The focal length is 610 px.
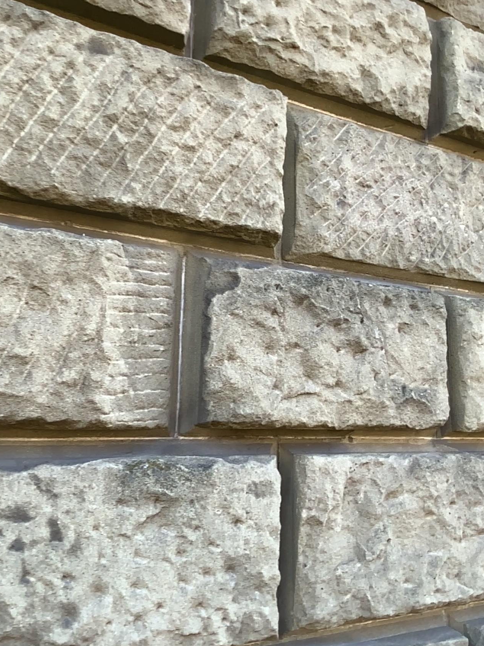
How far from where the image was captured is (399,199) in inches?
76.2

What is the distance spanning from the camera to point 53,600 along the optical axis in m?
1.24

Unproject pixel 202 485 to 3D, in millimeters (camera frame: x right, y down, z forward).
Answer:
(-92, 377, 1422)

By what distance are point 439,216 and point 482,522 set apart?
980mm

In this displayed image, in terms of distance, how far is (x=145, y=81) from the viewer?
58.4 inches

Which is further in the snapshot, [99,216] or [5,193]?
[99,216]

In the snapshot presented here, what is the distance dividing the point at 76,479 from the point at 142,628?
352mm

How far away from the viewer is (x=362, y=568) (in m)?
1.63

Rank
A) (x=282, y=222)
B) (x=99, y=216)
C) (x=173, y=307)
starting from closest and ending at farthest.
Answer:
(x=99, y=216) < (x=173, y=307) < (x=282, y=222)

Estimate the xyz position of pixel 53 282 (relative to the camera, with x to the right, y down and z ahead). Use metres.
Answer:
(-0.41, -0.09, 1.32)

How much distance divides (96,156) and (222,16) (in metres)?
0.59

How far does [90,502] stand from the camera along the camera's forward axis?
1295 millimetres

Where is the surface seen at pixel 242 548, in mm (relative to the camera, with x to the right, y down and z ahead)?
(1, 525, 1429)

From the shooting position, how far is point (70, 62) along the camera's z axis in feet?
4.58

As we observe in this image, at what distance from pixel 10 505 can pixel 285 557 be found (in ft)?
2.33

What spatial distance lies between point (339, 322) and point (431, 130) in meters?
0.88

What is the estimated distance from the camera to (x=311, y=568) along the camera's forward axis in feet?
5.20

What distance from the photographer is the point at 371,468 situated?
5.57 ft

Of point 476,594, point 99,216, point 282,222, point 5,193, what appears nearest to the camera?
point 5,193

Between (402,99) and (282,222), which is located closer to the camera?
(282,222)

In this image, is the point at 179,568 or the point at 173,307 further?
the point at 173,307

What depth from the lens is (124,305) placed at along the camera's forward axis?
56.1 inches

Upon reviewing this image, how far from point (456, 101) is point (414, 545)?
4.87ft
